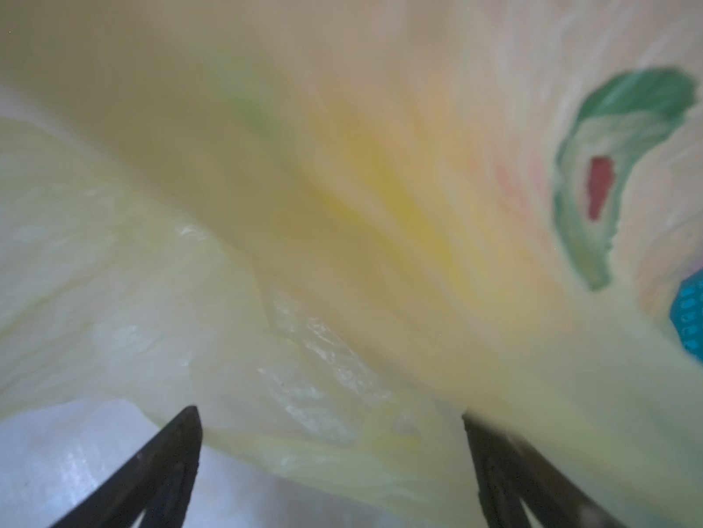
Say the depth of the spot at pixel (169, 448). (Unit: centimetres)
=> 7.6 centimetres.
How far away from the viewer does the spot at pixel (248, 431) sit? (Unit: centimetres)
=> Roughly 15.1 centimetres.
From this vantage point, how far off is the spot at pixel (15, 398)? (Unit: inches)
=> Around 5.2 inches.
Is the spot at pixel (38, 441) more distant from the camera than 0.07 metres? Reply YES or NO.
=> YES
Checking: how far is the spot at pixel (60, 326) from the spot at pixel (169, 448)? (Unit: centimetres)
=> Somewhere around 13.0 centimetres.
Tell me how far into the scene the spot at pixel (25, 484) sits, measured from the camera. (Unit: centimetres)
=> It's roughly 12.4 centimetres from the lens.
